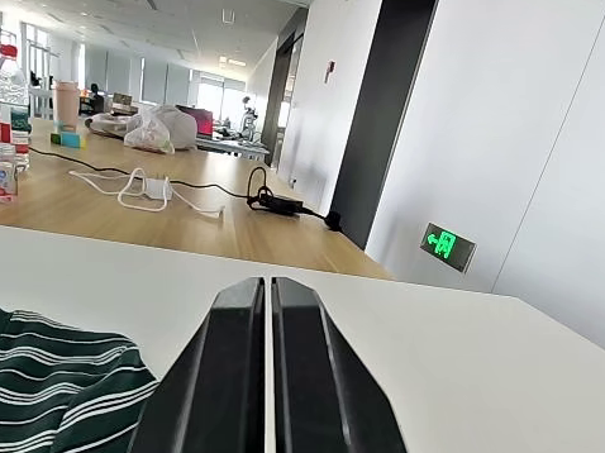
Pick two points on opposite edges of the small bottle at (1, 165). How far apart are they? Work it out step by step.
Actual span ≈ 8.3 cm
Opposite edges: (1, 143), (1, 201)
Apparent span = 201 - 143 = 58 px
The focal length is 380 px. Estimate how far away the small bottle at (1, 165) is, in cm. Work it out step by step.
Distance = focal length * actual span / apparent span = 380 * 8.3 / 58 = 54.4 cm
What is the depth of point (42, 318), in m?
0.29
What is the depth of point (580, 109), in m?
1.07
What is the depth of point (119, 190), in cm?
72.4
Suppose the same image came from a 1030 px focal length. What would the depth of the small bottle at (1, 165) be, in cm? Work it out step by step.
Distance = focal length * actual span / apparent span = 1030 * 8.3 / 58 = 147.4 cm
